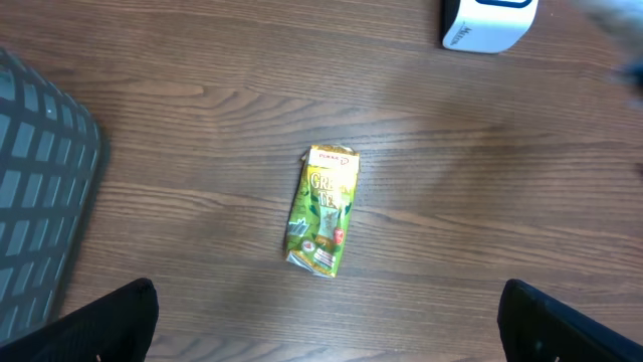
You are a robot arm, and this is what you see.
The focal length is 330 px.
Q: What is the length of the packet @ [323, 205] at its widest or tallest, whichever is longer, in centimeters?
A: approx. 13.2 centimeters
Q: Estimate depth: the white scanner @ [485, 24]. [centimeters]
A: approx. 36.5 centimeters
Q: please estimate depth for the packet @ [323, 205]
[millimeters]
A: approx. 339 millimeters
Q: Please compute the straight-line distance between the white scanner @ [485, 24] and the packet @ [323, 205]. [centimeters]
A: approx. 27.4 centimeters
